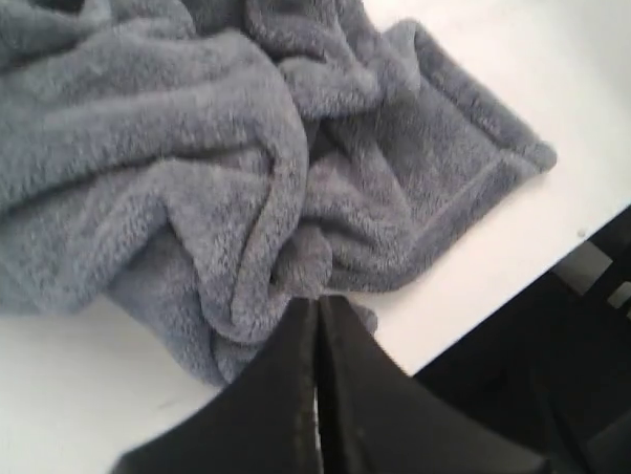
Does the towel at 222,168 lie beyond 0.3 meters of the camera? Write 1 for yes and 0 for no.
0
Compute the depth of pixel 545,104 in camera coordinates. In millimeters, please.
294 millimeters
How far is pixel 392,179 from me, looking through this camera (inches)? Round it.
11 inches
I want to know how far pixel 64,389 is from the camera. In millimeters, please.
320 millimeters
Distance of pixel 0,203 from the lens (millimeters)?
196 millimeters
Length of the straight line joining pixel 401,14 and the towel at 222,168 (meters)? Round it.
0.15 meters
